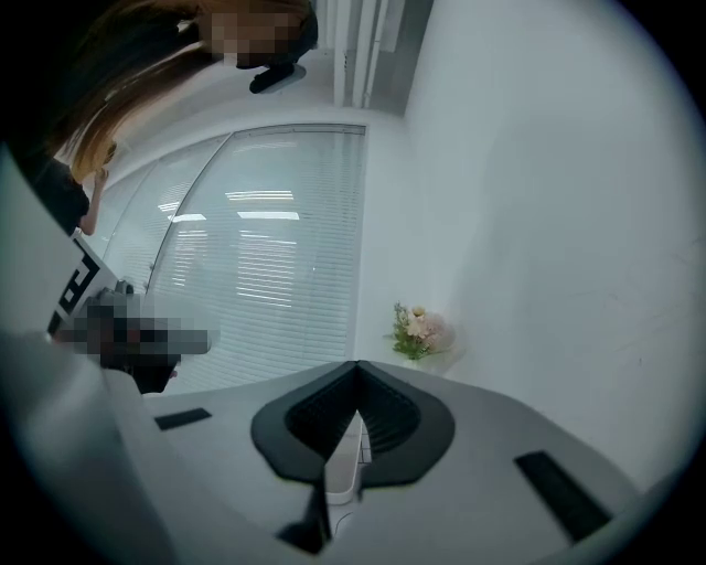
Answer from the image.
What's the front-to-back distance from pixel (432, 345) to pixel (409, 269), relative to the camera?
That's about 214mm.
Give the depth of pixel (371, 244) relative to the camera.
Looks like 639mm.
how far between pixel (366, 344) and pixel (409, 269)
About 316mm.
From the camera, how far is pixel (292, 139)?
Looks like 888mm.
